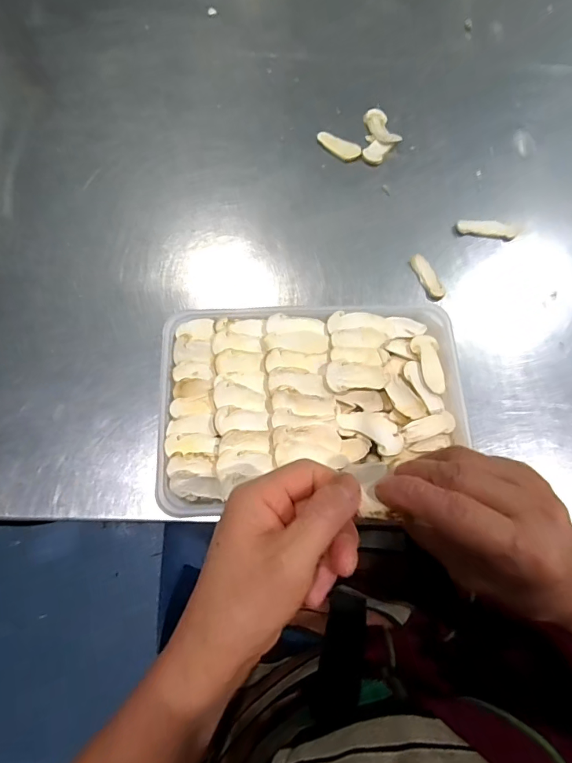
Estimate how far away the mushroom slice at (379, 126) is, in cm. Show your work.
Endpoints: (369, 109), (394, 144)
True size ≈ 4.5 cm
Apparent size = √((394 - 369)² + (144 - 109)²) = 43 px
Focal length ≈ 420 px
Depth = focal length × true size / apparent size = 420 × 4.5 / 43 = 44.0 cm
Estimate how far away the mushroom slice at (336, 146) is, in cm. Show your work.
Endpoints: (316, 137), (361, 155)
True size ≈ 4.9 cm
Apparent size = √((361 - 316)² + (155 - 137)²) = 48 px
Depth = focal length × true size / apparent size = 420 × 4.9 / 48 = 42.9 cm
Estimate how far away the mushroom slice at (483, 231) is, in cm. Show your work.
Endpoints: (454, 225), (518, 233)
True size ≈ 6.1 cm
Apparent size = √((518 - 454)² + (233 - 225)²) = 64 px
Depth = focal length × true size / apparent size = 420 × 6.1 / 64 = 40.0 cm
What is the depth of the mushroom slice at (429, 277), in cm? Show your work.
Endpoints: (414, 254), (441, 299)
True size ≈ 4.8 cm
Apparent size = √((441 - 414)² + (299 - 254)²) = 52 px
Depth = focal length × true size / apparent size = 420 × 4.8 / 52 = 38.8 cm
